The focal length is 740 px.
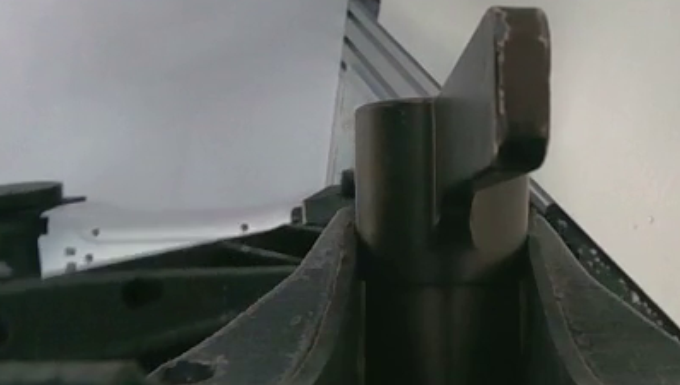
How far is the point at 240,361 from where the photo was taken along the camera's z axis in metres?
0.081

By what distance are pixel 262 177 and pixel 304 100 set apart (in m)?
0.106

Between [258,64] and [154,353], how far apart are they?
2.016 ft

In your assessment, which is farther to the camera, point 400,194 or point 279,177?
point 279,177

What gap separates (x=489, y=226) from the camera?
11.5cm

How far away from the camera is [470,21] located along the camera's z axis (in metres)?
0.562

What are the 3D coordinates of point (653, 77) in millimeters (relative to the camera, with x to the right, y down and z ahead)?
(176, -64, 391)

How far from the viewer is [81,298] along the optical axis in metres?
0.189

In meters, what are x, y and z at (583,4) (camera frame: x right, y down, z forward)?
(0.152, -0.117, 0.437)

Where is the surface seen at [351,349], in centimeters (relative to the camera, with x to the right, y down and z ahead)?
(0.2, 2.3, 11.3)

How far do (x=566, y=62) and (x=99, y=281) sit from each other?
1.166ft

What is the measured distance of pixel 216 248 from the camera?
230 millimetres

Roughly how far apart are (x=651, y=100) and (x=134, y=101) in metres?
0.523

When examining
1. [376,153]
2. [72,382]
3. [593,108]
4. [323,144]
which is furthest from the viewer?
[323,144]

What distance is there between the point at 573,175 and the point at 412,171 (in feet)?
1.262

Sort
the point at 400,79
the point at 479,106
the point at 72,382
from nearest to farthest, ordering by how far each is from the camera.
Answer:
the point at 72,382, the point at 479,106, the point at 400,79

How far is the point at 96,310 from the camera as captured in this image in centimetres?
19.0

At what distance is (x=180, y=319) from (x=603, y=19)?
13.00 inches

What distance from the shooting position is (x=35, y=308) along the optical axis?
18.7 centimetres

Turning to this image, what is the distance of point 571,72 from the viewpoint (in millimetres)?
458

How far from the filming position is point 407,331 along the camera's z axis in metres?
0.117

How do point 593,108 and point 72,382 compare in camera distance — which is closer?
point 72,382
